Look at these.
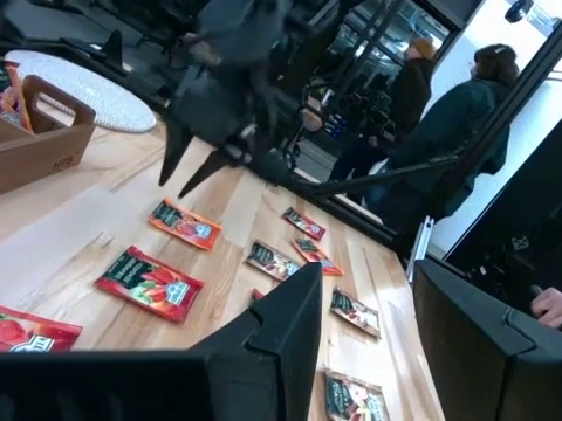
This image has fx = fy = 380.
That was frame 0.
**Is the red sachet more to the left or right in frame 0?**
Left

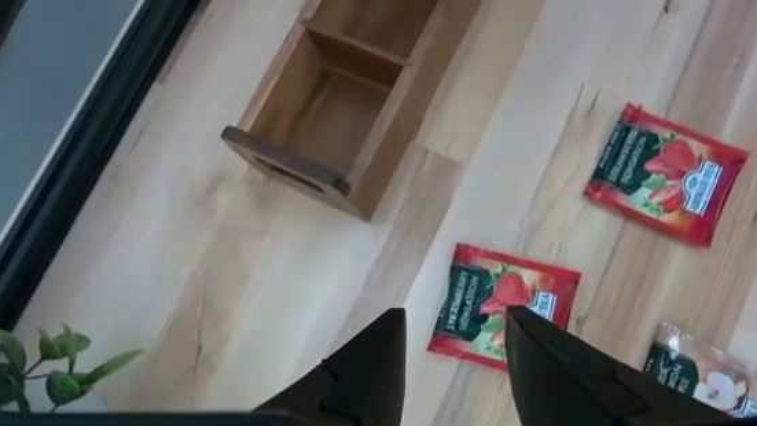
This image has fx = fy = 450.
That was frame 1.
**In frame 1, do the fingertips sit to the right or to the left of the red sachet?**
Left

